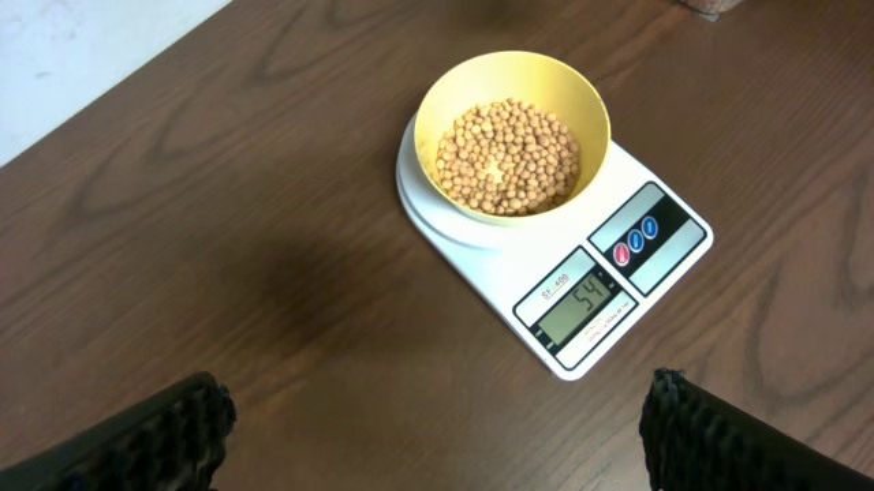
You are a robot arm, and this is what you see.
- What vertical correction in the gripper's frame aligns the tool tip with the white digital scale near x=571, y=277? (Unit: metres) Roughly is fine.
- 0.08 m down
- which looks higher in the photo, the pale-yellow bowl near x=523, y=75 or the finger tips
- The pale-yellow bowl near x=523, y=75
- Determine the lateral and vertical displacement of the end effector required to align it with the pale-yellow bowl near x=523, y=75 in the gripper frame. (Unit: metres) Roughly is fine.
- 0.06 m to the right and 0.04 m up
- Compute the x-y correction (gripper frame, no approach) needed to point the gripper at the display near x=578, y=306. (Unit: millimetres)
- 93 mm to the right and 94 mm down
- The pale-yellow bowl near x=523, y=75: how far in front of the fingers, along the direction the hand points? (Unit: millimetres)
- About 253 mm
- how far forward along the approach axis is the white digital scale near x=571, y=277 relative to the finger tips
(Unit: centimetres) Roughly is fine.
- About 19 cm
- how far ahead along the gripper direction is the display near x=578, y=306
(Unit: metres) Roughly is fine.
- About 0.18 m
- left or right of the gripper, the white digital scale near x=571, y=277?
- Right
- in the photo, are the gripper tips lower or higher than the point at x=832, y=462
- Higher
